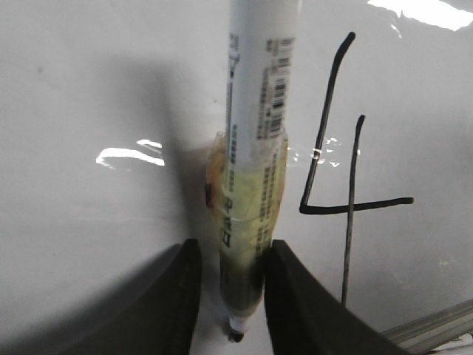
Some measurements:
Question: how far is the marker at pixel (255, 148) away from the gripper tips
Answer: approx. 47 mm

